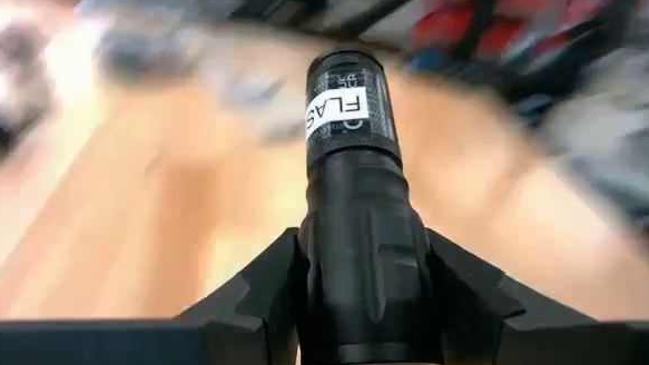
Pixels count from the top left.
Depth estimate for the black flashlight tube at (351, 144), please. In inches, please.

~3.8 inches

Depth estimate for the surface at (348, 230), please. In inches, please.

~3.3 inches

Depth estimate for the surface at (284, 193), please. In inches, please.

~10.3 inches

Depth estimate for the surface at (233, 98), please. In inches, please.

~14.0 inches

Depth estimate for the surface at (622, 294), please. In inches, please.

~10.4 inches

Depth estimate for the surface at (228, 6), please. In inches, please.

~21.3 inches

What distance separates the surface at (371, 81) from the camera (inches)?

~4.4 inches

